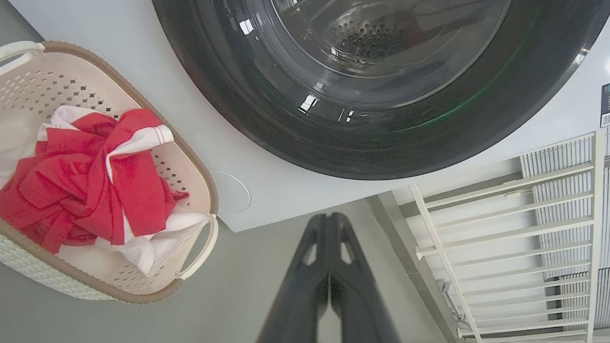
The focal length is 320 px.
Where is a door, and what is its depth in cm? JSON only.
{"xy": [198, 74], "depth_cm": 39.1}
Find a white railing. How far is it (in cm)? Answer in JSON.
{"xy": [529, 237], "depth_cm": 179.1}
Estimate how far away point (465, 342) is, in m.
2.555
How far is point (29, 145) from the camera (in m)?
0.379
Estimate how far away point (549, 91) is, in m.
0.342
